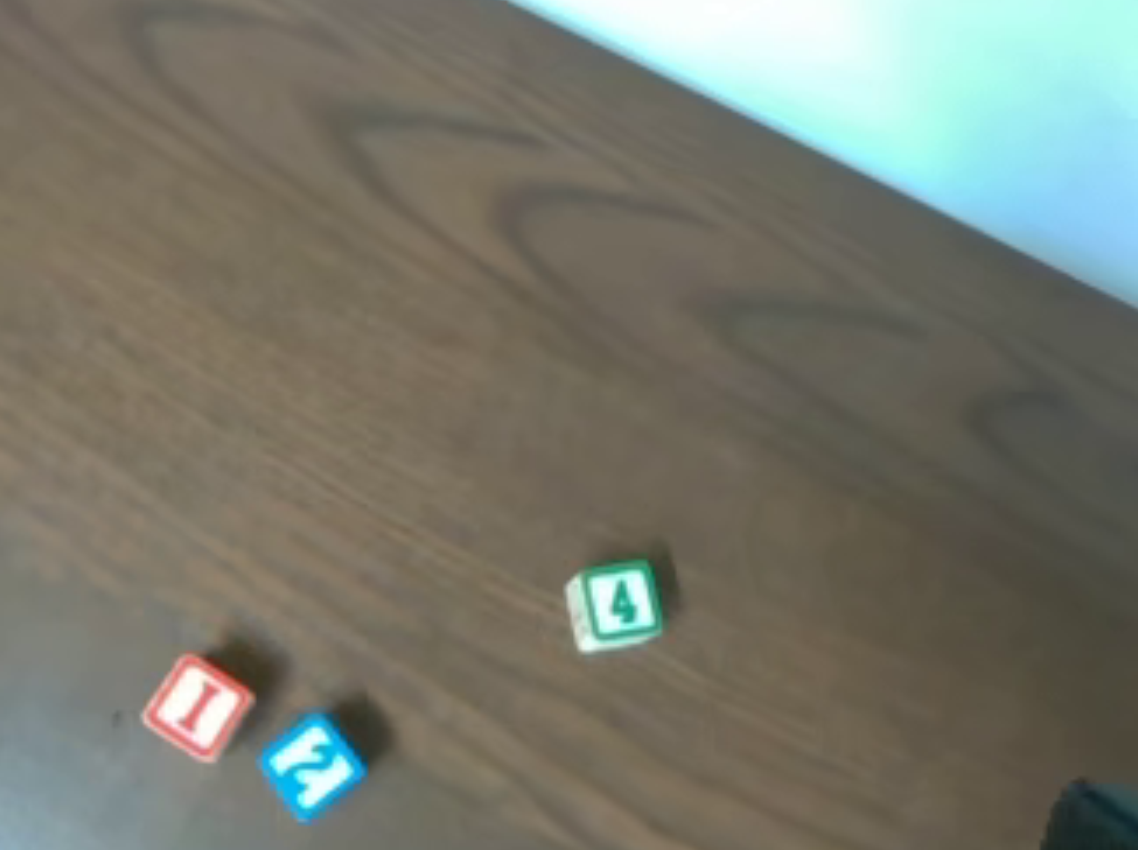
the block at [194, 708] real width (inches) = 1.3
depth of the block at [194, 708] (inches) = 16.8
